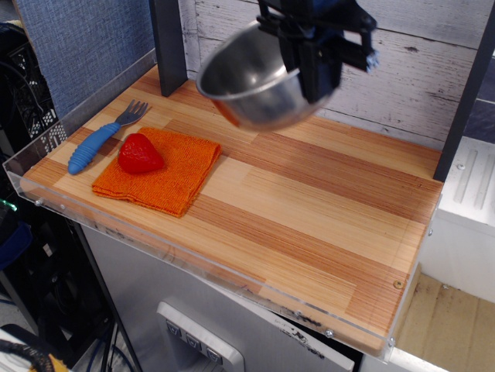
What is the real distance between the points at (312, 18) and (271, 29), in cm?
5.5
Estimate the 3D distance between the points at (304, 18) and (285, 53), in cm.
3.7
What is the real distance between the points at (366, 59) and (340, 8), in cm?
3.6
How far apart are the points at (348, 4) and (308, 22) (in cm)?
2.6
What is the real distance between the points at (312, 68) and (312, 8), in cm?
4.1
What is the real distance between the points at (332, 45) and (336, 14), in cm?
1.9
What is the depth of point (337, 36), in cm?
29.8
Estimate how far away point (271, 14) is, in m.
0.334
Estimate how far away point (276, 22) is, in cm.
32.5
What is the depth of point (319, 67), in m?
0.303
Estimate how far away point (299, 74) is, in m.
0.332
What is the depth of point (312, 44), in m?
0.295
